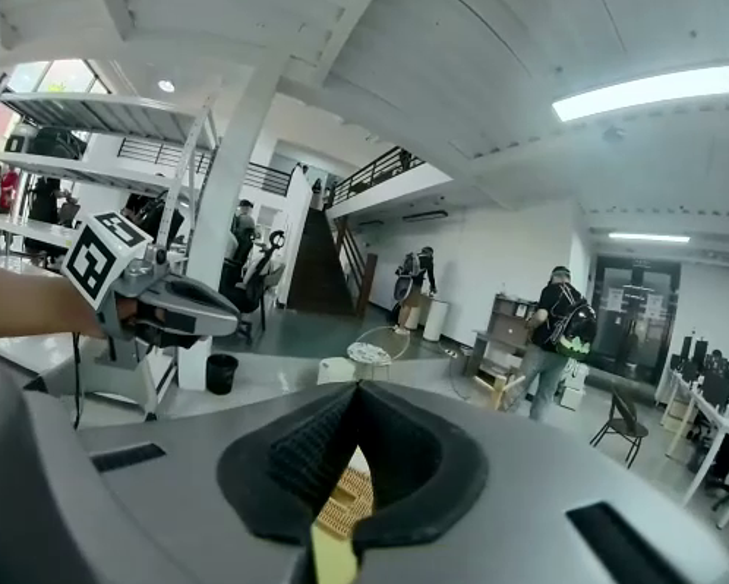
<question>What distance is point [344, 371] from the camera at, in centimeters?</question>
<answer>~171.7 cm</answer>
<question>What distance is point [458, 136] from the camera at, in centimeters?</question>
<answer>~186.9 cm</answer>
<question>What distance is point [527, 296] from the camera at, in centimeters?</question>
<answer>~255.8 cm</answer>
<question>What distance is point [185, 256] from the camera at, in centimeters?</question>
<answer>~128.5 cm</answer>
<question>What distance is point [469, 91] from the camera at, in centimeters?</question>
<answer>~124.0 cm</answer>
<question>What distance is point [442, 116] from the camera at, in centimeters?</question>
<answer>~163.9 cm</answer>
